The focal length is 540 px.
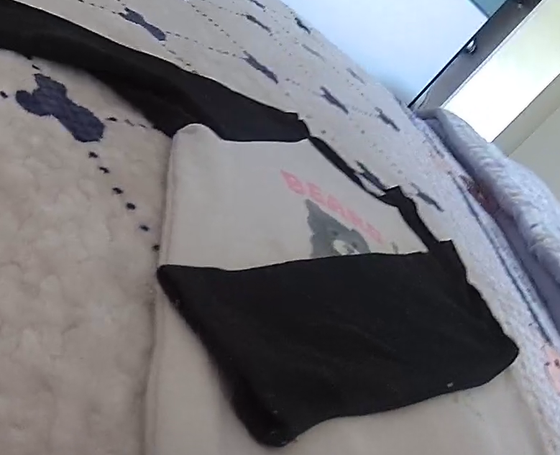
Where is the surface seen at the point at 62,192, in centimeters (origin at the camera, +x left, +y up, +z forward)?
(9.9, 1.9, 23.5)

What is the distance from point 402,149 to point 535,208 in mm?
337

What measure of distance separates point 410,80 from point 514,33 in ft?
1.570

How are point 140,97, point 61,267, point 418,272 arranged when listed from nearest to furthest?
point 61,267
point 140,97
point 418,272

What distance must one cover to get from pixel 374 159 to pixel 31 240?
606 millimetres

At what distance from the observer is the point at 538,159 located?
100.07 inches

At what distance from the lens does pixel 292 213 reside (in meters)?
0.365

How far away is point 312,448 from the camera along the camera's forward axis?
0.683ft

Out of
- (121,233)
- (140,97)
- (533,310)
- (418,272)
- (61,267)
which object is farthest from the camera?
(533,310)

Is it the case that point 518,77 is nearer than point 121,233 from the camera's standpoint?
No

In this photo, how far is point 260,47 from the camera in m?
0.805

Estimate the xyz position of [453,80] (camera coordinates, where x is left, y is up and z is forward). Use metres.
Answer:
(-0.671, 0.591, 1.959)

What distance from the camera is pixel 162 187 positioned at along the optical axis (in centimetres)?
30.1

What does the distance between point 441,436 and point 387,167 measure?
534mm

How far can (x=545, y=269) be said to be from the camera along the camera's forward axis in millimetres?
890

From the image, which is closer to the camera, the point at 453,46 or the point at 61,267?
the point at 61,267

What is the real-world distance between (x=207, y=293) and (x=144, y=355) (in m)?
0.039

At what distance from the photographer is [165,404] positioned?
0.563 ft

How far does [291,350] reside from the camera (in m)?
0.233

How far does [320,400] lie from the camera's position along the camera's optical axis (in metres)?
0.225

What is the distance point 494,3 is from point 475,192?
1.061m

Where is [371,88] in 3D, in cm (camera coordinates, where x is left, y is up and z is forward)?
(-21.9, 33.5, 124.3)

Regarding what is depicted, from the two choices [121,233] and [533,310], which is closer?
[121,233]
